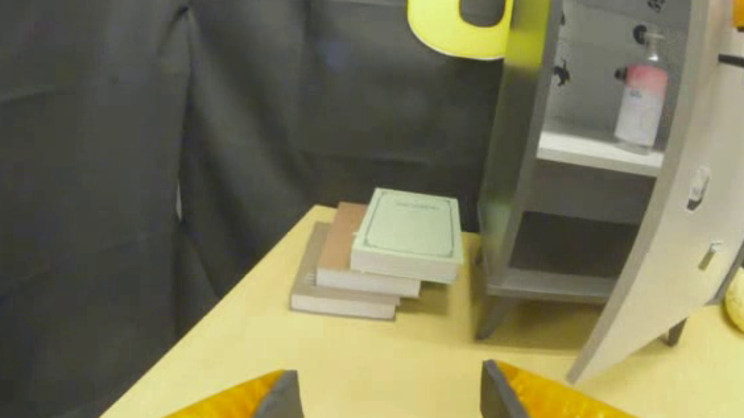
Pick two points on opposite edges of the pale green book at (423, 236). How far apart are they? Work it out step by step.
Physical size: about 18.5 cm
Edge pixels: (359, 228), (462, 242)
Apparent size = sqrt((462 - 359)^2 + (242 - 228)^2) = 104 px
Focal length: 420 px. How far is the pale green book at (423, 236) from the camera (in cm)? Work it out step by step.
Depth = focal length * physical size / apparent size = 420 * 18.5 / 104 = 74.7 cm
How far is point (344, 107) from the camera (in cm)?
100.2
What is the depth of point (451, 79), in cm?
96.1
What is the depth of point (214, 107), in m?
1.004
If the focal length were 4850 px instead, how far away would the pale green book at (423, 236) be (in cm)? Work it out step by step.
Depth = focal length * physical size / apparent size = 4850 * 18.5 / 104 = 862.7 cm
